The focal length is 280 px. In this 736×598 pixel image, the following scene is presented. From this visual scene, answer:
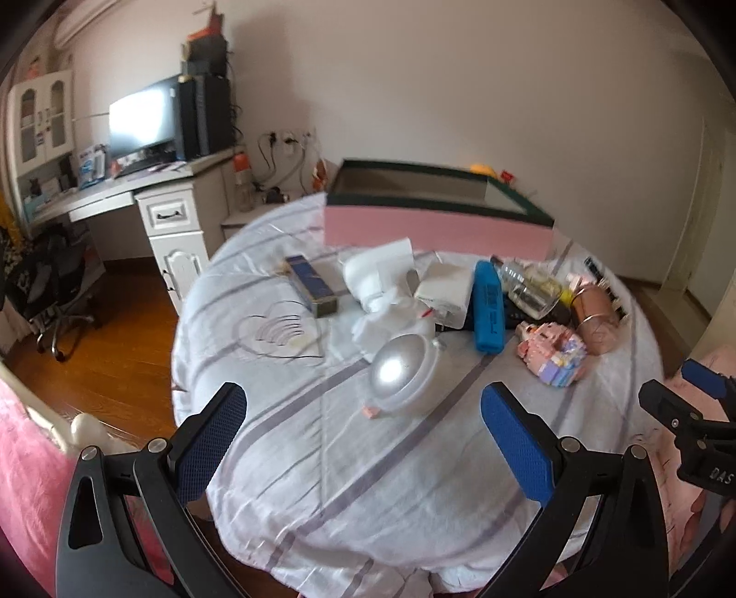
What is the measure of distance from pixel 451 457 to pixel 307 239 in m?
0.266

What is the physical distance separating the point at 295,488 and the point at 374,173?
480 mm

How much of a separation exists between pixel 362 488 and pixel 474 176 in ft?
1.713

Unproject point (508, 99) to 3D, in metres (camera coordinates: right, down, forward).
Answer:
(0.764, -1.049, 1.033)

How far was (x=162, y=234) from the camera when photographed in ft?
2.986

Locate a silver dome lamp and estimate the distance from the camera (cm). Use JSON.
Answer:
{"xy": [402, 373], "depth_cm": 13.2}

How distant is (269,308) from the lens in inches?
8.48

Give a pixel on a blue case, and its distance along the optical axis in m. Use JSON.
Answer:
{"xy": [488, 313], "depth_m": 0.190}

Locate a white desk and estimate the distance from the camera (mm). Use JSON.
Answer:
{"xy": [137, 193], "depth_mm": 789}

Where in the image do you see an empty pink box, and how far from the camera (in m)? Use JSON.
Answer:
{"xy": [437, 227], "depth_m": 0.293}

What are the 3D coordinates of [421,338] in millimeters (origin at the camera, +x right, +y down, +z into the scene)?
(30, 18, 140)

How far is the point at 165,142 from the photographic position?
3.303 feet

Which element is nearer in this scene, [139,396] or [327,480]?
[327,480]

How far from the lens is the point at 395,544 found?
93 millimetres

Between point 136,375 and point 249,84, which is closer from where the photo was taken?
point 136,375

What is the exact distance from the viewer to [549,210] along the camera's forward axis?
1399mm

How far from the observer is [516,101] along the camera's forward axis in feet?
3.391

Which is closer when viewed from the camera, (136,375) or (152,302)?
(136,375)

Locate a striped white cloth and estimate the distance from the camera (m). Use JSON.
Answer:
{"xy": [349, 482], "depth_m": 0.117}

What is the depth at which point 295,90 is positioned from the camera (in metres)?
1.043

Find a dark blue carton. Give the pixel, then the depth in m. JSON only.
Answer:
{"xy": [313, 285], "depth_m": 0.223}

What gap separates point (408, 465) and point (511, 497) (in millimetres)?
59

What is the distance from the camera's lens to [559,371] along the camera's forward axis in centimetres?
15.4
